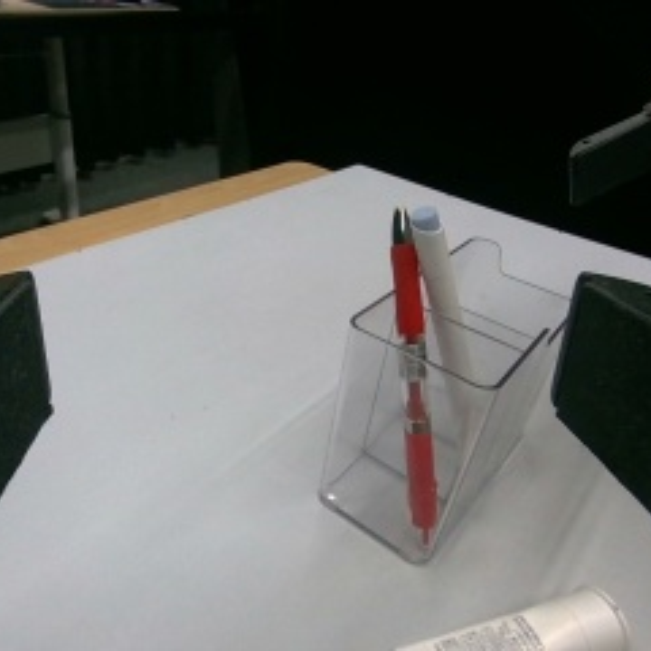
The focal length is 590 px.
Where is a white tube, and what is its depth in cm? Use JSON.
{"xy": [576, 622], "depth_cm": 21.7}
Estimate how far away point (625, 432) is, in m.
0.071
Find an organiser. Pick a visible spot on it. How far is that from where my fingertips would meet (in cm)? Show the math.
Where the fingertips would meet: at (309, 336), depth ≈ 11.2 cm
Organiser: at (484, 402), depth ≈ 20.7 cm
Forward = object depth - fingertip depth = 20.7 - 11.2 = 9.5 cm
Right of the fingertips ≈ 7.0 cm
Down from the fingertips ≈ 2.5 cm
Straight-line distance = √(forward² + right² + down²) = √(9.5² + 7.0² + 2.5²) = 12.1 cm
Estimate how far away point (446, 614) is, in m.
0.243
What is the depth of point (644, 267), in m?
0.538
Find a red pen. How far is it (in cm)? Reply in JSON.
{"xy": [402, 250], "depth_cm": 24.7}
